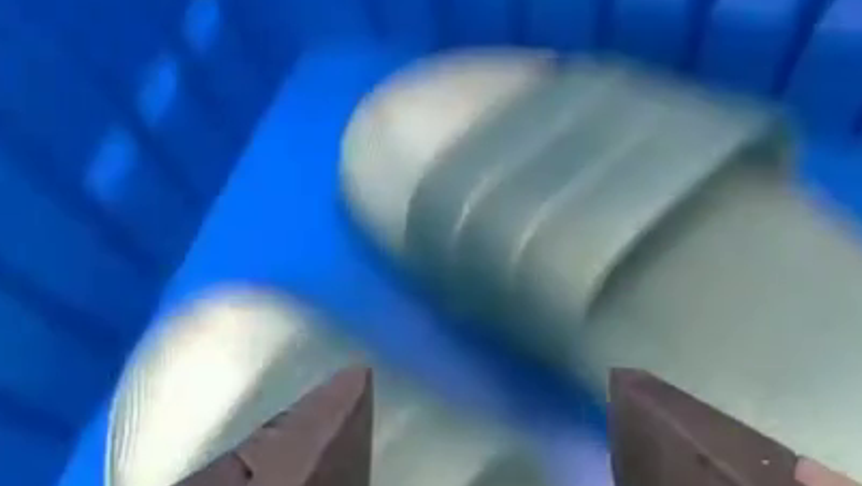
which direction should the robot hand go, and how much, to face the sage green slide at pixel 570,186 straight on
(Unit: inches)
right by 1.0, then up by 0.5
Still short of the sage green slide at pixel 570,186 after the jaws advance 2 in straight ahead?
Yes
